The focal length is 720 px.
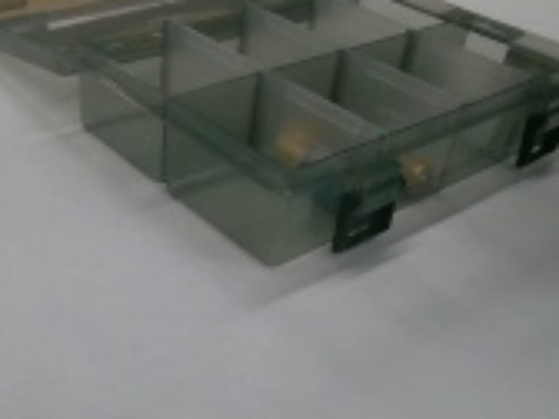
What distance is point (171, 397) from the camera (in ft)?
0.656

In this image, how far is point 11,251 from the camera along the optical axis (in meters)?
0.243

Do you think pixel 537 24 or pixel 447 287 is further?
pixel 537 24

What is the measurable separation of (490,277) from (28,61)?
238 mm

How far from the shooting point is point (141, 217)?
0.886 ft

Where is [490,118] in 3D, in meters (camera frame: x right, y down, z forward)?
(0.082, -0.036, 0.304)

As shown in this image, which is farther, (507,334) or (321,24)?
(321,24)

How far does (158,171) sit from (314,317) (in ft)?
0.307

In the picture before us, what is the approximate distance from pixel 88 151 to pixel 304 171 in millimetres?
112

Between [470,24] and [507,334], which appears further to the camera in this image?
[470,24]

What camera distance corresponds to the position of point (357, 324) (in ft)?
0.782

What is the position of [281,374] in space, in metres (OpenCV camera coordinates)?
(0.000, 0.049, 0.215)

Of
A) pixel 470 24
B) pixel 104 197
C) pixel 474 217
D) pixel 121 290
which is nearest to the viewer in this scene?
pixel 121 290

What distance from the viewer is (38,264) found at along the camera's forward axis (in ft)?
0.785

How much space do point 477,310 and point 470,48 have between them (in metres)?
0.166

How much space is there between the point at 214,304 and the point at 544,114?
177mm

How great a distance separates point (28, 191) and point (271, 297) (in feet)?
0.351

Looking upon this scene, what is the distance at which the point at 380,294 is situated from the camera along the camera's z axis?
253 millimetres

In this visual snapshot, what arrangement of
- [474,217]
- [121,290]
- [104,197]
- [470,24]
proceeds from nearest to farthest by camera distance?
[121,290]
[104,197]
[474,217]
[470,24]

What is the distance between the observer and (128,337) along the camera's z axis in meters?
0.217

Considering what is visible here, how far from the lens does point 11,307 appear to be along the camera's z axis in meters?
0.220

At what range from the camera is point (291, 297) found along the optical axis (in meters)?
0.245

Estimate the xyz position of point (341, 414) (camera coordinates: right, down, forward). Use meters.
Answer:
(0.017, 0.058, 0.206)
